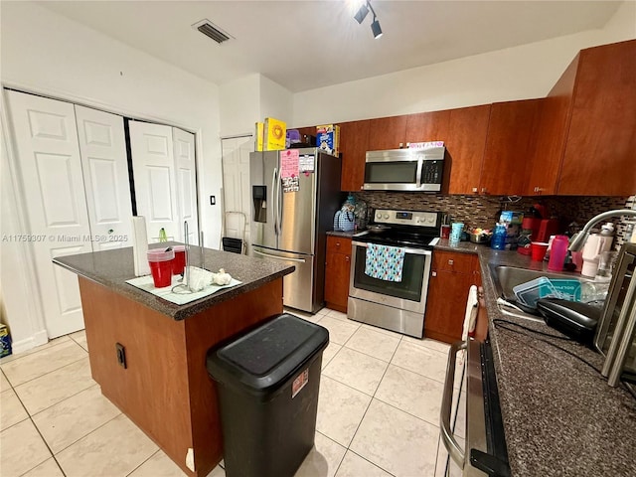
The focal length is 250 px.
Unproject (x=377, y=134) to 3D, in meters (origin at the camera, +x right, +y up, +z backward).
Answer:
(0.62, 1.10, -2.64)

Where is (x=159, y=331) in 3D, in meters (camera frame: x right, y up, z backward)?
(-0.69, -0.41, -1.09)

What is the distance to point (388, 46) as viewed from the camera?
7.46 ft

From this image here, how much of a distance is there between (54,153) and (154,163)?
30.3 inches

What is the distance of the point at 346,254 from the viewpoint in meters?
2.69

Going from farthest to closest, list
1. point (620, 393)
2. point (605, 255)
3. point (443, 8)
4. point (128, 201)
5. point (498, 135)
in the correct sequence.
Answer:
1. point (128, 201)
2. point (498, 135)
3. point (443, 8)
4. point (605, 255)
5. point (620, 393)

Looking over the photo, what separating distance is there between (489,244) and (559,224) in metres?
0.53

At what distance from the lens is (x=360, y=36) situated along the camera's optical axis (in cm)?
214

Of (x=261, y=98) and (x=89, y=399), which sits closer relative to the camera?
(x=89, y=399)

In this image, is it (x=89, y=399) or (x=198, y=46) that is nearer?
(x=89, y=399)

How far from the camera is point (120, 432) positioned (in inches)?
55.2

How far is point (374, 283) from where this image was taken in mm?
2527

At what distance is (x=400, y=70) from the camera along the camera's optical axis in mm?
2715

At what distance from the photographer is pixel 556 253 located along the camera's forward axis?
155cm

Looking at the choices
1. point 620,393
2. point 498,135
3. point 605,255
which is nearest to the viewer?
point 620,393

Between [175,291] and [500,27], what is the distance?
2.94 m

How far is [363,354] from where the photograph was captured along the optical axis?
215cm

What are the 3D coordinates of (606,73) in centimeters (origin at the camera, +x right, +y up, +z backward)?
(160, 91, -138)

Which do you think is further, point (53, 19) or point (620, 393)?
point (53, 19)

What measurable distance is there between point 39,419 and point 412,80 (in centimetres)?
400

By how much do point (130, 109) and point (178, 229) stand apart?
1283mm

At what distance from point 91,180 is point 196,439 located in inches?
94.5

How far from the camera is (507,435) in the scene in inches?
18.6
